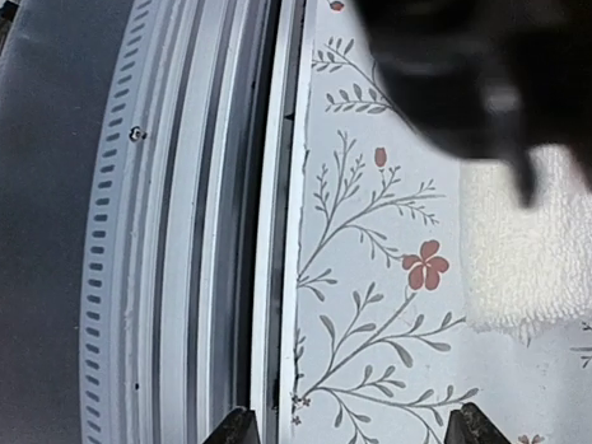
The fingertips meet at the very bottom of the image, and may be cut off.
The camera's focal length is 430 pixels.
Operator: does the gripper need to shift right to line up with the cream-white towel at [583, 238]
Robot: yes
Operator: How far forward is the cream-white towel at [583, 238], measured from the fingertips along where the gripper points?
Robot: Approx. 2.3 cm.
